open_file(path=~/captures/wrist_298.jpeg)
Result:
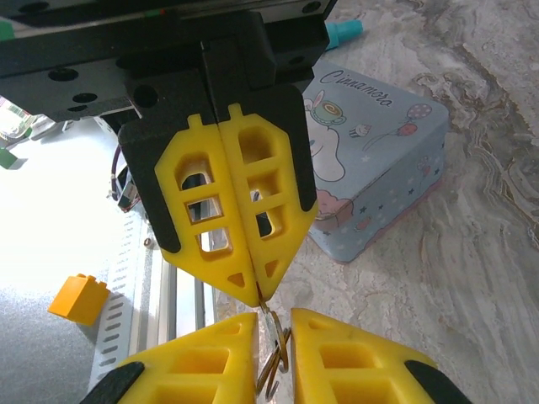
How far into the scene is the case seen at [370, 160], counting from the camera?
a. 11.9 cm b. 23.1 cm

b.

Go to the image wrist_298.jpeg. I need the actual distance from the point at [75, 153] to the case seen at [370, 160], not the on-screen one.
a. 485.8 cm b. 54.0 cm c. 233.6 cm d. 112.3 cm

b.

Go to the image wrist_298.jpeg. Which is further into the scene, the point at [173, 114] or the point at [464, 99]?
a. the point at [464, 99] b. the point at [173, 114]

a.

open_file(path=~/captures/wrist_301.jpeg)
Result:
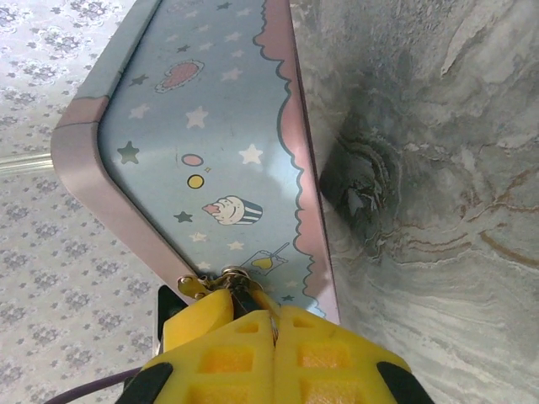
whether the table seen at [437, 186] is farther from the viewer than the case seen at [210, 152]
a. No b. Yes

b.

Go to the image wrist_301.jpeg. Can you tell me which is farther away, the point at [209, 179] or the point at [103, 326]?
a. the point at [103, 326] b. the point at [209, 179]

a.

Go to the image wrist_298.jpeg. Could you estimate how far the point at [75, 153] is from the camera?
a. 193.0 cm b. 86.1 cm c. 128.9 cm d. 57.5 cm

d.

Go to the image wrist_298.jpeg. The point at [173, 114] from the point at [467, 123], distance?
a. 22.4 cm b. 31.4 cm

b.

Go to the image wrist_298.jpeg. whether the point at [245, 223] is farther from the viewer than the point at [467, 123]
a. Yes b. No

b.

